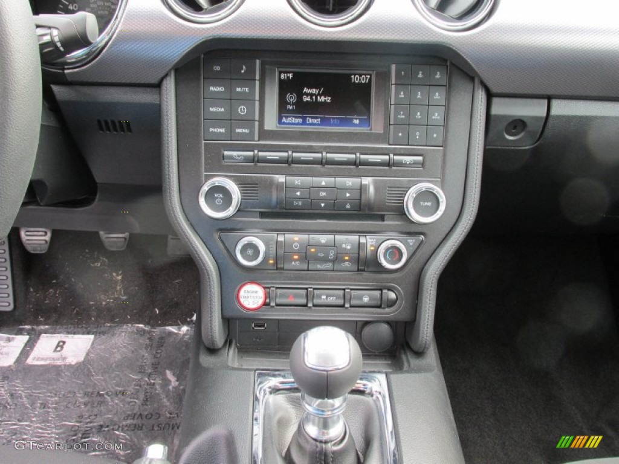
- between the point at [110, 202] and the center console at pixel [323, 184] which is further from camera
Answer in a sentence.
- My answer is the point at [110, 202].
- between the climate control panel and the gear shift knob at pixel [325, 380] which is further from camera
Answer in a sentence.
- My answer is the climate control panel.
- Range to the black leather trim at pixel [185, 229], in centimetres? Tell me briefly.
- 86.5 cm from the camera.
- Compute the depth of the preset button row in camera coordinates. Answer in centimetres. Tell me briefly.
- Around 84.8 cm.
